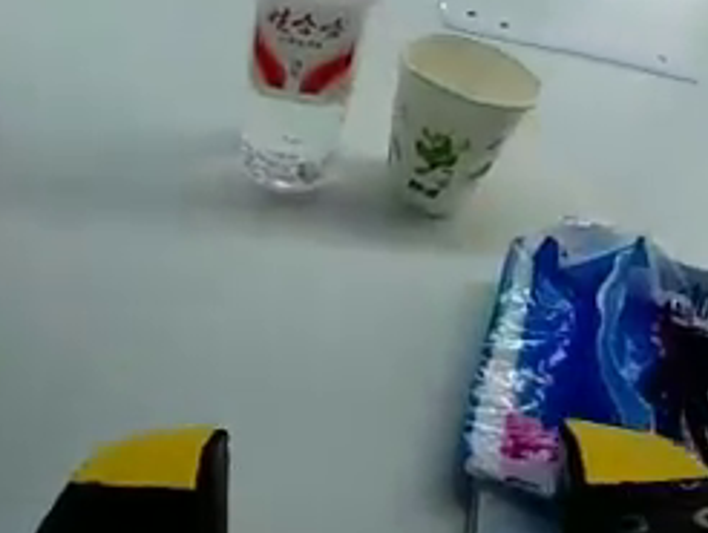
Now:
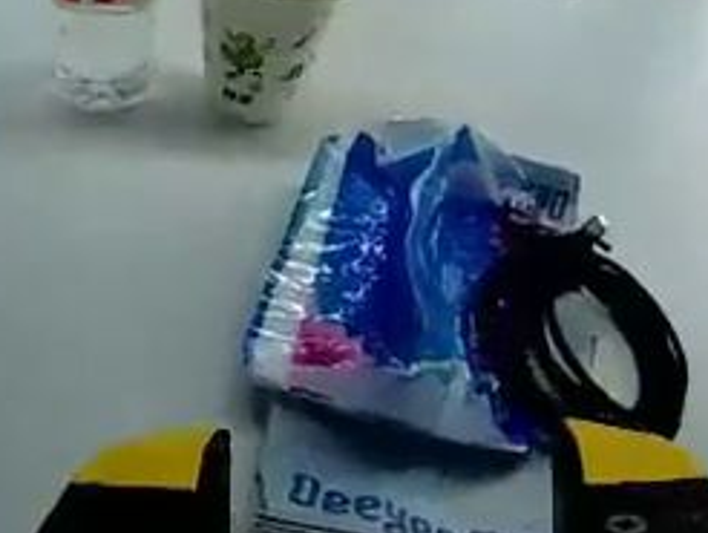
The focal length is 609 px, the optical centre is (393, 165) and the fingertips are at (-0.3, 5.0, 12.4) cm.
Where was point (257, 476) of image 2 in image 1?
out of view
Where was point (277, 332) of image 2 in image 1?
[490, 426]
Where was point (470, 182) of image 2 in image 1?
[640, 285]
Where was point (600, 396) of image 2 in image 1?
out of view
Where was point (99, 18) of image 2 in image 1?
[300, 107]
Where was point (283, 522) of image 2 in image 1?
out of view
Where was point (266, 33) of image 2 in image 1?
[462, 135]
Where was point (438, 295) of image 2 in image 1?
[632, 396]
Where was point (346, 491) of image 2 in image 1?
out of view
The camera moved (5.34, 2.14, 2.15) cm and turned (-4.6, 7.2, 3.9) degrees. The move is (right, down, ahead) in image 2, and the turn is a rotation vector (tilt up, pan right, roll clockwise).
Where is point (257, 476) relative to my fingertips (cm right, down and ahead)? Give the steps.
Same point in image 1: out of view, so can't triangulate
Depth ≈ 16.6 cm
Right of the camera ≈ -4.2 cm
Down from the camera ≈ 9.6 cm
Offset = (right, down, depth) - fingertips = (-4.2, 9.6, 16.6) - (-0.3, 5.0, 12.4) = (-3.9, 4.6, 4.2) cm
If I closed now, would that point be between the fingertips? no
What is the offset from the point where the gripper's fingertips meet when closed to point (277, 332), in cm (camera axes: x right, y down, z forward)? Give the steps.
Same point in image 1: (490, 426)
Lens distortion: too large to triangulate
Depth ≈ 19.9 cm
Right of the camera ≈ -4.0 cm
Down from the camera ≈ 5.7 cm
Offset = (right, down, depth) - fingertips = (-4.0, 5.7, 19.9) - (-0.3, 5.0, 12.4) = (-3.7, 0.7, 7.5) cm
If I closed now, would that point be between the fingertips? no
